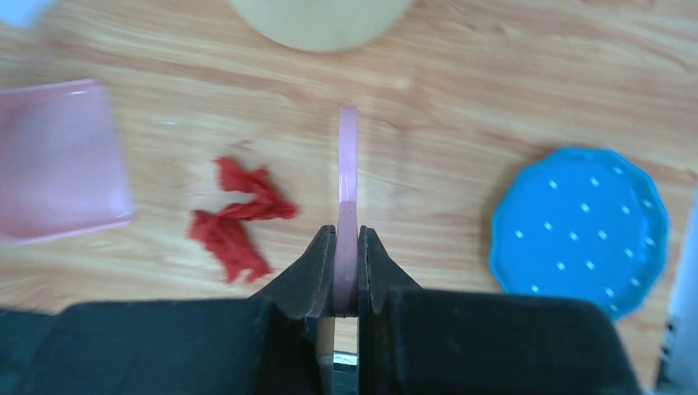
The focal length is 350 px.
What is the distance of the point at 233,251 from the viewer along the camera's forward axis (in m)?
0.359

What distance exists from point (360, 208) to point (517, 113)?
19.6cm

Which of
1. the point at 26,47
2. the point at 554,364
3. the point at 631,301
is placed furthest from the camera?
the point at 631,301

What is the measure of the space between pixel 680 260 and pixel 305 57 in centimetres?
47.6

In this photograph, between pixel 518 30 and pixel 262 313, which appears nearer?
pixel 262 313

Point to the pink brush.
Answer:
(349,173)

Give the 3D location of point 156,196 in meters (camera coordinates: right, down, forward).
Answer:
(-0.191, 0.001, 0.356)

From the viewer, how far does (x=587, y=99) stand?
0.378m

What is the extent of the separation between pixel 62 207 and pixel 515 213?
1.520ft

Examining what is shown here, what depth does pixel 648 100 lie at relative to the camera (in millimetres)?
382

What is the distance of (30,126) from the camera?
343 mm

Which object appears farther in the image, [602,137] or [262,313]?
[602,137]

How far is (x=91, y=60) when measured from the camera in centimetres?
34.3

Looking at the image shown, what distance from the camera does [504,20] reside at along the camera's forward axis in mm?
366

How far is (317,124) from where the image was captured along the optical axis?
1.186 feet

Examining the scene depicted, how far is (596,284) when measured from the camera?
384 mm

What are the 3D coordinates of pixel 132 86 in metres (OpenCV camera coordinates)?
(-0.211, -0.108, 0.347)

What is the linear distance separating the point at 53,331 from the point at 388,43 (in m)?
0.375
